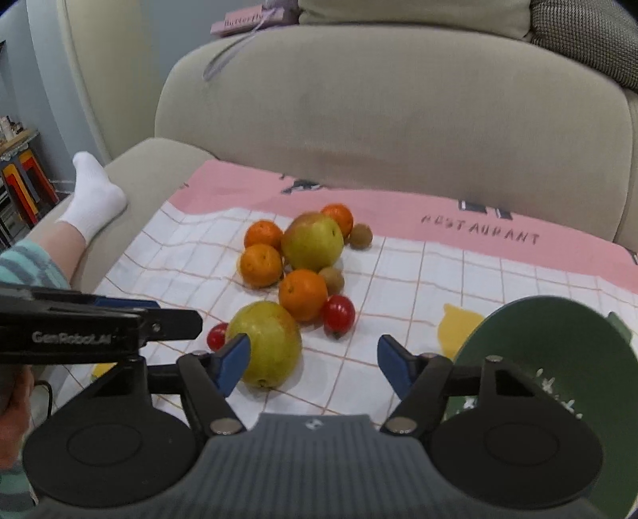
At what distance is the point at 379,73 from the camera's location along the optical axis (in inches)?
14.79

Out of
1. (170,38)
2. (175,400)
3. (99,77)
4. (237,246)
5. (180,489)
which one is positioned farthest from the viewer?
(99,77)

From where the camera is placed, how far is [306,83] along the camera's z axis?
42.3 cm

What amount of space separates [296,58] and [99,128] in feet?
5.824

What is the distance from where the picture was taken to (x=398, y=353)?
113 millimetres

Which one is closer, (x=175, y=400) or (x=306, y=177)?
(x=175, y=400)

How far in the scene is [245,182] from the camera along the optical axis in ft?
1.613

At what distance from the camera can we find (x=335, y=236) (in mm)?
300

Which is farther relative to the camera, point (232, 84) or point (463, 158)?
point (232, 84)

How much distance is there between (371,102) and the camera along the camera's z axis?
1.307 feet

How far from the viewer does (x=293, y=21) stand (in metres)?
0.447

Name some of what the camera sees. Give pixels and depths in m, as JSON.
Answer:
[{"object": "checked cloth", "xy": [458, 288], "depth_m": 0.286}, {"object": "tomatoes", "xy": [339, 313], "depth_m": 0.257}, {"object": "kiwis", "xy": [361, 236], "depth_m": 0.340}, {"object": "green colander", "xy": [558, 359], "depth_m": 0.182}, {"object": "oranges", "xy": [260, 266], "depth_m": 0.303}]

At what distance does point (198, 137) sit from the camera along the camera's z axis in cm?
55.5

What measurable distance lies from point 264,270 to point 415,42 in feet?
1.315

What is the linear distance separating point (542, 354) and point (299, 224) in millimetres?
262

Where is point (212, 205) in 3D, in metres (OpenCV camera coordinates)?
(-0.168, -0.102, 0.462)

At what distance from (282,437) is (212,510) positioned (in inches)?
0.81

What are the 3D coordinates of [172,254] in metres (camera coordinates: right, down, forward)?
(-0.207, -0.018, 0.397)
